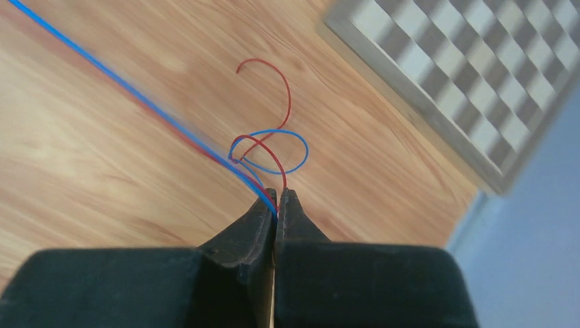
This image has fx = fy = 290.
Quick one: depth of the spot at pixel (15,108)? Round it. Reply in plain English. Roughly 23cm from the viewpoint.
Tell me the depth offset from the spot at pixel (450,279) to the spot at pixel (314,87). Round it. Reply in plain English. The gap is 27cm.
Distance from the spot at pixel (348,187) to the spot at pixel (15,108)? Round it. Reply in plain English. approx 30cm
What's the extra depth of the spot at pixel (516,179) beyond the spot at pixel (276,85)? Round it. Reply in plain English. Approximately 5cm.
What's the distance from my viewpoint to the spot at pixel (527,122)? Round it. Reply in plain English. The depth is 34cm.
